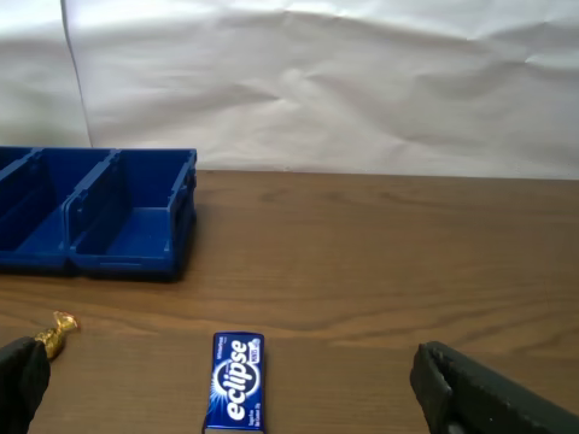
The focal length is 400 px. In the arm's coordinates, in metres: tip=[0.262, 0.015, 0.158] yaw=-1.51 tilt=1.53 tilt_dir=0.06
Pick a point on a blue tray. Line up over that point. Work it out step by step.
Blue tray: at (133, 241)
Going straight down, the gripper lands: below the picture
Error right in the picture ≈ -0.122 m
Error up in the picture ≈ 0.303 m
Picture right, in the arm's axes = (cos(yaw), sin(yaw)) = (cos(-1.51), sin(-1.51)) = (0.061, -0.998)
Picture up, in the arm's axes = (-sin(yaw), cos(yaw)) = (0.998, 0.061)
Move = error right * picture right + error up * picture up = -0.122 * (0.061, -0.998) + 0.303 * (0.998, 0.061) = (0.295, 0.140) m
New position = tip + move = (0.262, 0.015) + (0.295, 0.140) = (0.557, 0.155) m
Distance to move = sqrt(0.295^2 + 0.140^2) = 0.327 m
Lined up already (within 0.02 m)? 0.327 >= 0.02, so no
